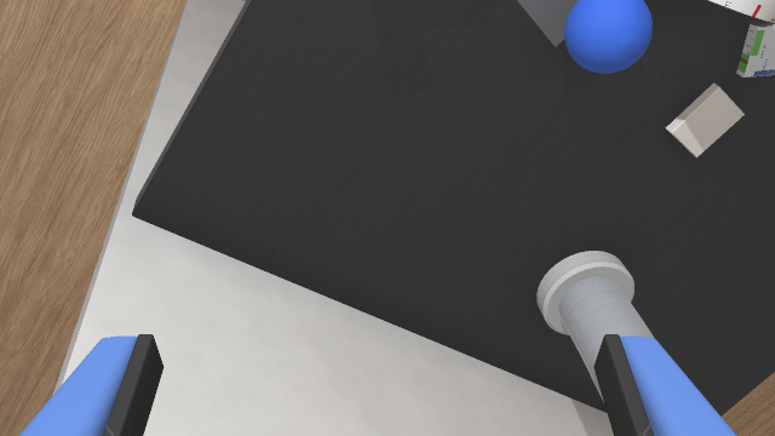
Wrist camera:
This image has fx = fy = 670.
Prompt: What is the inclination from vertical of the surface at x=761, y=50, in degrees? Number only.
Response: 90

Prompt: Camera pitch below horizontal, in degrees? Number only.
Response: 56

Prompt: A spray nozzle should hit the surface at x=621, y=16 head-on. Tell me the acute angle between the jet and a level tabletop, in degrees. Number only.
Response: 53

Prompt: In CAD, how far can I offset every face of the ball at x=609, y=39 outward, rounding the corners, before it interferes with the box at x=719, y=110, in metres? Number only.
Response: 0.098

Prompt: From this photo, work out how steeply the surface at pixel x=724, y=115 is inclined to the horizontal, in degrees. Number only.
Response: 0

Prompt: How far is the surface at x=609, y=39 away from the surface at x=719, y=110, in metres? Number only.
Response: 0.163

